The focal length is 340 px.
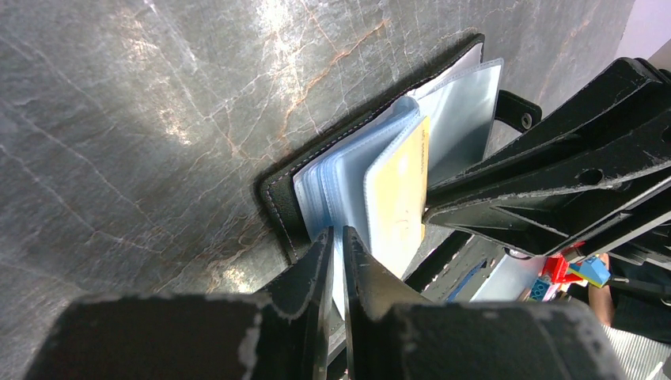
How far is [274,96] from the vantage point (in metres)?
0.11

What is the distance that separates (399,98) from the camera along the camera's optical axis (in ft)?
0.50

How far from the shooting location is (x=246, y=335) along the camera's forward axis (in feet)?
0.10

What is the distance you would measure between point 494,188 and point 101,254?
0.17 m

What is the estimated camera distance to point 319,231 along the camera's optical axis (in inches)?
5.64

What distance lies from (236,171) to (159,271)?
39 mm

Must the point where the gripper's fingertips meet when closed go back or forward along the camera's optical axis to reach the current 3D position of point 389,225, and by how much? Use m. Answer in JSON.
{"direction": "forward", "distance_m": 0.024}

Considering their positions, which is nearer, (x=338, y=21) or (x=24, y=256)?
(x=24, y=256)

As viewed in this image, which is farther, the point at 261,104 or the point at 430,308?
the point at 261,104

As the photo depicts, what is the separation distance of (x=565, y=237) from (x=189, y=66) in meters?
0.20

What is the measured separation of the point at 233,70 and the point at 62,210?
0.185 ft

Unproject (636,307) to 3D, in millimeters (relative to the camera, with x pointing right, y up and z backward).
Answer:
(1082, -425, -1244)

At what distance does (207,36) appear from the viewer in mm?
91

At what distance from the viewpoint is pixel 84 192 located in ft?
0.27

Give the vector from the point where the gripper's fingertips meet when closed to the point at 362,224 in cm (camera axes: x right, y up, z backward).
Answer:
(1.2, 0.3, -0.8)

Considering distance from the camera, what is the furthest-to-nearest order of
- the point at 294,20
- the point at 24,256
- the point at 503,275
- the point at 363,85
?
the point at 503,275, the point at 363,85, the point at 294,20, the point at 24,256

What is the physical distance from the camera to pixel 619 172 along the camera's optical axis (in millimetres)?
151

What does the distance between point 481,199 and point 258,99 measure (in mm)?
126

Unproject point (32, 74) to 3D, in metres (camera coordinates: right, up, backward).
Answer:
(-0.063, 0.024, -0.069)

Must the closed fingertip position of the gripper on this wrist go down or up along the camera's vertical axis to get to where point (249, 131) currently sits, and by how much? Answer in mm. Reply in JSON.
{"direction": "up", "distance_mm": 38}

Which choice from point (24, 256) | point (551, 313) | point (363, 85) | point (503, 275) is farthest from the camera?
point (503, 275)

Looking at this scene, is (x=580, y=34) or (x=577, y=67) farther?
(x=577, y=67)

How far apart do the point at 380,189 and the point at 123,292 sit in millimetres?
101

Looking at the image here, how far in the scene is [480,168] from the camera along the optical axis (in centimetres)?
18.7

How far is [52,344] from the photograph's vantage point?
3.1cm

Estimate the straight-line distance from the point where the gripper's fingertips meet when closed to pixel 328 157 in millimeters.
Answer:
37

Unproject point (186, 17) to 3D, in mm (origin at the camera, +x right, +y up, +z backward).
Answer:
(-39, 44, -85)
